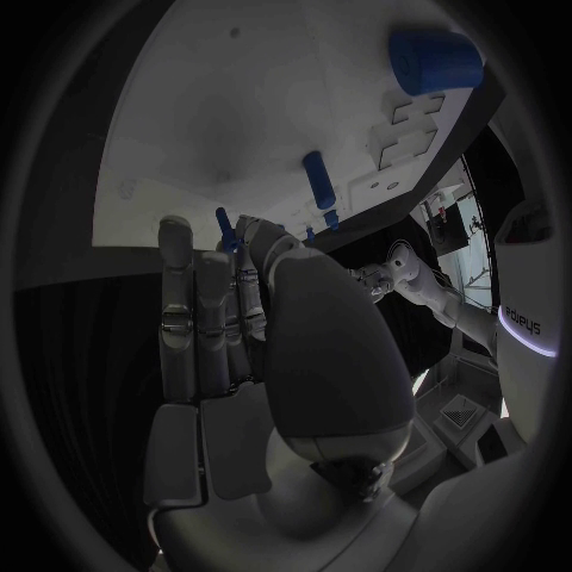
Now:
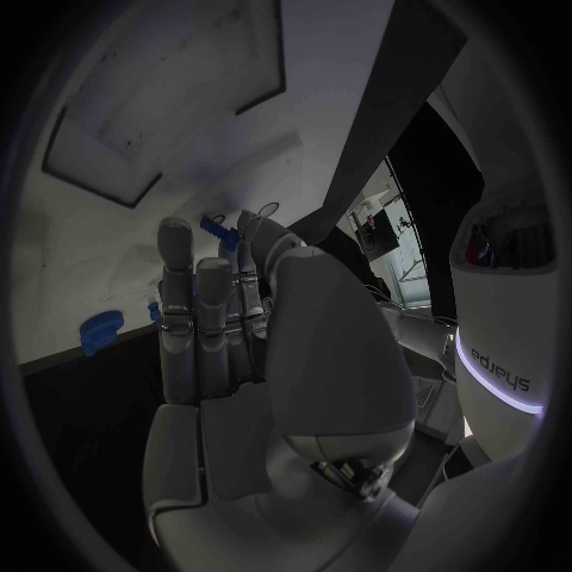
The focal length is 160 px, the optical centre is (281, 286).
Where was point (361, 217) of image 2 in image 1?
[433, 208]
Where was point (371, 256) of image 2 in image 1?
[439, 251]
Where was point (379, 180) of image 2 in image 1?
[454, 173]
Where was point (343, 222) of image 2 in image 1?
[416, 211]
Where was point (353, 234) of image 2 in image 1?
[424, 224]
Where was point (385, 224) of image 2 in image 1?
[456, 220]
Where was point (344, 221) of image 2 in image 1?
[417, 209]
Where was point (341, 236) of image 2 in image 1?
[413, 225]
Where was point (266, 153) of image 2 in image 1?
[405, 162]
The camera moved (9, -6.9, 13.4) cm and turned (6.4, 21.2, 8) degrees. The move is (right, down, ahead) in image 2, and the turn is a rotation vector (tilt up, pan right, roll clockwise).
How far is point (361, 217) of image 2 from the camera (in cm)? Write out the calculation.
In image 1: (433, 208)
Lens distortion: too large to triangulate
Depth: about 158.7 cm
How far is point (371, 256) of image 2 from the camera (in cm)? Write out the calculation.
In image 1: (439, 251)
Lens distortion: too large to triangulate
Depth: about 160.9 cm
